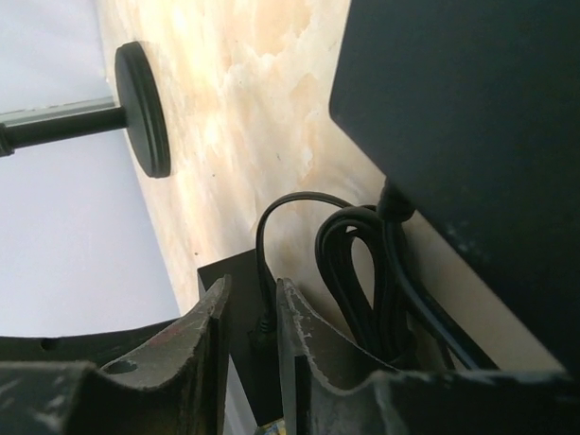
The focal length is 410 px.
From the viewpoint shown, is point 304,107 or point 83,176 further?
point 83,176

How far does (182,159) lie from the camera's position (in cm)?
27.5

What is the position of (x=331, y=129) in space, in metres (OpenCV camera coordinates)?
(0.010, -0.021, 0.100)

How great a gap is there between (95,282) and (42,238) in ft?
0.354

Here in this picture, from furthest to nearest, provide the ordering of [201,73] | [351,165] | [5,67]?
[5,67], [201,73], [351,165]

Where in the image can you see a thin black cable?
(356, 268)

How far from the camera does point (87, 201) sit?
25.84 inches

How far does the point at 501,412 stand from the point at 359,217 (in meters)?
0.060

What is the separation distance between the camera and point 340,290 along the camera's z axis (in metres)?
0.101

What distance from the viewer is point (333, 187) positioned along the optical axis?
10.7 cm

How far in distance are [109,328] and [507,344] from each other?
0.644 meters

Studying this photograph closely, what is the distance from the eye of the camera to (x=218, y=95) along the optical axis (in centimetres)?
17.0

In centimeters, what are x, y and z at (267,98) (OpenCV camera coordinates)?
(-0.7, -3.7, 12.7)

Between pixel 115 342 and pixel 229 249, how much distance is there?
0.074 m

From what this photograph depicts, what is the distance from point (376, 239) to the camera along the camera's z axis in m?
0.088

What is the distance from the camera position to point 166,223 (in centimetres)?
46.1

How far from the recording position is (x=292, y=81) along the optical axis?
0.111 meters

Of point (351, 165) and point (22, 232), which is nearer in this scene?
point (351, 165)
